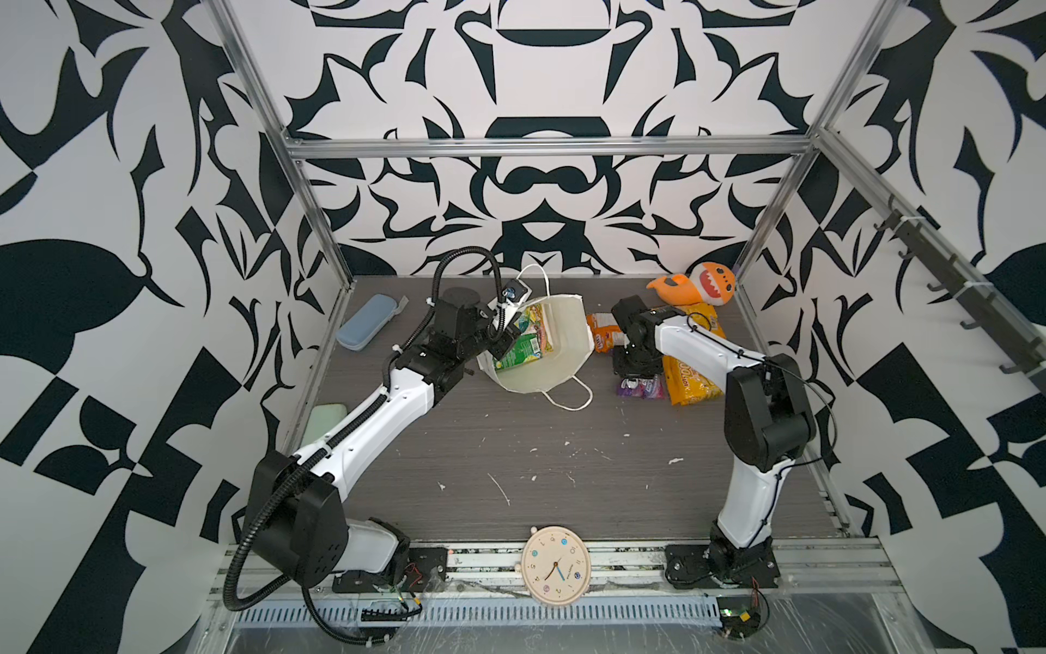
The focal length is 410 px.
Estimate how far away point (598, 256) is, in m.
1.23
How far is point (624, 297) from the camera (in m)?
0.81
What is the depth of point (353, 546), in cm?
54.5
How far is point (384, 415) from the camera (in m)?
0.51
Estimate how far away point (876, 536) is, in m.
0.79
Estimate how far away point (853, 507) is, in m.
0.85
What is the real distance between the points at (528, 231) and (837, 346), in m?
0.78
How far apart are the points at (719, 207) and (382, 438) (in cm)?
102.2
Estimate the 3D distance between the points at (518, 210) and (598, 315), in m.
0.36
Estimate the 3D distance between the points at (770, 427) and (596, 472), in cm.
43.2
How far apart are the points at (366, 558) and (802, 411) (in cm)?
62.9
